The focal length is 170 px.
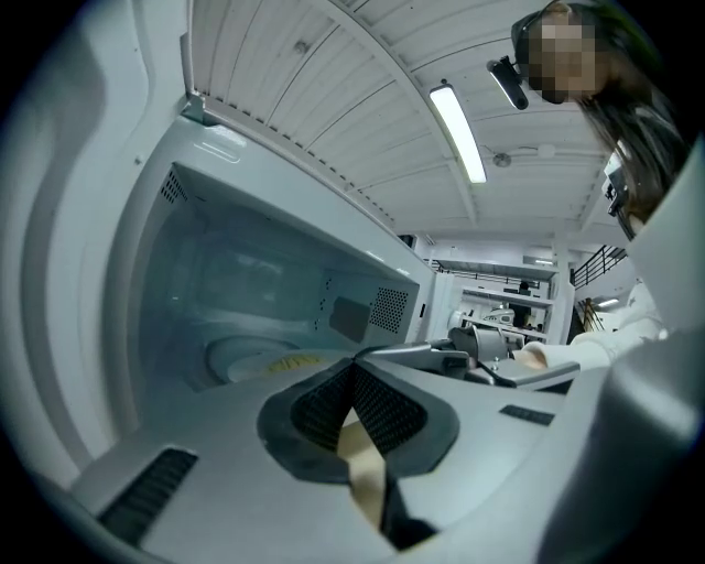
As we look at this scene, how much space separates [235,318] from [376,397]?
0.329m

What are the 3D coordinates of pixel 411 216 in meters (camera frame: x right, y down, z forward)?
(1.274, -1.349, 3.347)

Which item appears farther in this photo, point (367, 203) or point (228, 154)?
point (367, 203)

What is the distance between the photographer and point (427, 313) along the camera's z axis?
0.813 feet

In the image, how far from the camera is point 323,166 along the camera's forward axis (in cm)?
247.2

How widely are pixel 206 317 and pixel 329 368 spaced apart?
30.9 centimetres

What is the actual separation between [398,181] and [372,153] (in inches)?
25.13

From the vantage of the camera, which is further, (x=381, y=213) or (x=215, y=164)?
(x=381, y=213)

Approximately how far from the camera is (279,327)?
0.350m

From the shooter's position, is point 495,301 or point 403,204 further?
point 403,204

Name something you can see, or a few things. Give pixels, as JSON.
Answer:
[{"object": "yellow food", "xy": [284, 360]}]

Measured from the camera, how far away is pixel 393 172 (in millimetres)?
2253

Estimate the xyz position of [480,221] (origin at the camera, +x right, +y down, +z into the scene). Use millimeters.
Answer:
(2289, -1016, 2446)

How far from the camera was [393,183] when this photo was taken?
8.230 feet

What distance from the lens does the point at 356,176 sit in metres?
2.608

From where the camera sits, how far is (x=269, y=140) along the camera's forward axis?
1842 mm

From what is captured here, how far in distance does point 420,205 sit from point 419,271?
3198 mm

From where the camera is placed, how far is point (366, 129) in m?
1.615
